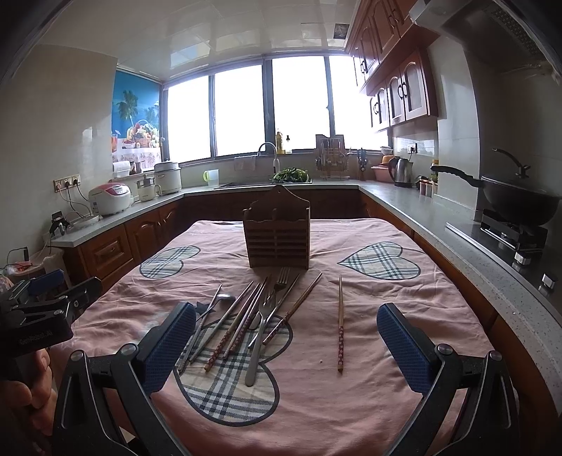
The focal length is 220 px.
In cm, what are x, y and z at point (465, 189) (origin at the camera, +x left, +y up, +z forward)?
(-75.3, 21.5, 65.1)

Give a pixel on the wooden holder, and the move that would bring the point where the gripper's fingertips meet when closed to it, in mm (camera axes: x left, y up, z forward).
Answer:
(277, 239), offset (19, 40, 348)

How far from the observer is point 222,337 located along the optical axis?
297 millimetres

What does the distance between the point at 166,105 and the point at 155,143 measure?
55.2 centimetres

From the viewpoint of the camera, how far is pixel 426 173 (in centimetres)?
129.9

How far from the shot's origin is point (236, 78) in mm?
1915

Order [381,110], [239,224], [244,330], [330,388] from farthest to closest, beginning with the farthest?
[381,110] > [239,224] > [244,330] > [330,388]

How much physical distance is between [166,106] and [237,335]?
2902mm

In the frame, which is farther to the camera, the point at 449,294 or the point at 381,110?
the point at 381,110

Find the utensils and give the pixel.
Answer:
[248, 320]

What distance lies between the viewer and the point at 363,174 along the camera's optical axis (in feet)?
5.881

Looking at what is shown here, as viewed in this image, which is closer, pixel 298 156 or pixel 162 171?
pixel 162 171

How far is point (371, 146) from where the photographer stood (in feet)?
6.597

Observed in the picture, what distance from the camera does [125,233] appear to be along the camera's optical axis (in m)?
1.042

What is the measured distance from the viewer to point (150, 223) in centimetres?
127.2

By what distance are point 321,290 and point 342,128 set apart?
2.125 m

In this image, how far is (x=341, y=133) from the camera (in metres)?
2.022

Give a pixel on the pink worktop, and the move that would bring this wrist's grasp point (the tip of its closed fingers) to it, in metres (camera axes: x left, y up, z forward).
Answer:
(368,319), offset (-0.129, -0.086, 0.176)

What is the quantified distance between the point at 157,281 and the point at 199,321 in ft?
0.650

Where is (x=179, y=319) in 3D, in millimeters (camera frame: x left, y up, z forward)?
(48, -35, 85)
